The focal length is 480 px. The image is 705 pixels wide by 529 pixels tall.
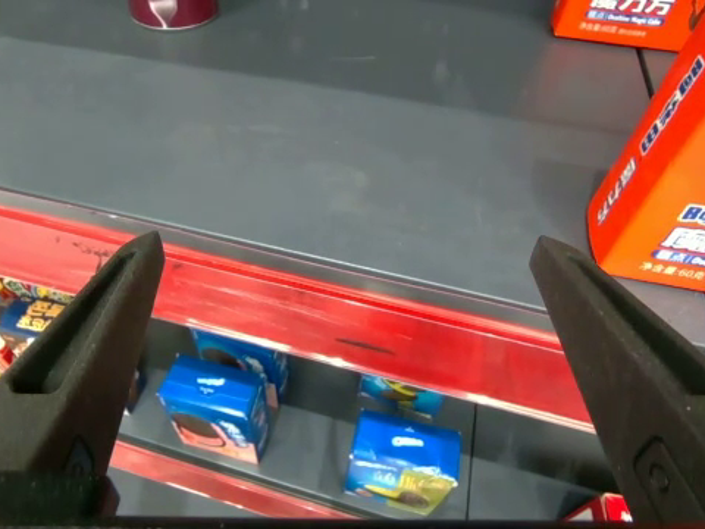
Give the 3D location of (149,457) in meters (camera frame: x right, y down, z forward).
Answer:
(-0.209, 0.199, 0.484)

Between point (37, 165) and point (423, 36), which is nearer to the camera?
point (37, 165)

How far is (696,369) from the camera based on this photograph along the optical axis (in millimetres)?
85

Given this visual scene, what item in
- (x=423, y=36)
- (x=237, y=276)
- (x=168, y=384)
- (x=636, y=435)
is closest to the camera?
(x=636, y=435)

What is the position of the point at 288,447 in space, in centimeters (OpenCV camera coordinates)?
(-6.5, 18.7, 49.1)

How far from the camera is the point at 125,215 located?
0.189 meters

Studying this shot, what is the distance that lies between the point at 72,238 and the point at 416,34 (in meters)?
0.234

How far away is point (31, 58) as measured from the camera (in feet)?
0.868

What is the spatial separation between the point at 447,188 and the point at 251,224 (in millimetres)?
86

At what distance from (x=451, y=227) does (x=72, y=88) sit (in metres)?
0.210

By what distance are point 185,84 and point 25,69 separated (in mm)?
93

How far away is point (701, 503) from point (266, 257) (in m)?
0.141

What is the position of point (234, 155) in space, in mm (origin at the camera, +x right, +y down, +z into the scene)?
(-54, -50, 220)

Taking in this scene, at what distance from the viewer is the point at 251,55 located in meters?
0.279

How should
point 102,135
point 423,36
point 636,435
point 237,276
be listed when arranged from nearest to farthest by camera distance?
point 636,435
point 237,276
point 102,135
point 423,36

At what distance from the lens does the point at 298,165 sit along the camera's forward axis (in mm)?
218

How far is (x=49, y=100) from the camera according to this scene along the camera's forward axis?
0.784ft

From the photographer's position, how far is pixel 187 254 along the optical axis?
18.5 centimetres

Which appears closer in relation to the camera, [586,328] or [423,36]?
[586,328]

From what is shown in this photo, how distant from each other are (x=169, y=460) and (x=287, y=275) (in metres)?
0.393

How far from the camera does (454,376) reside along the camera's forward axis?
18.6 centimetres

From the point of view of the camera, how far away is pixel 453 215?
8.04 inches

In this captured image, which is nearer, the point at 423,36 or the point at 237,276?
the point at 237,276
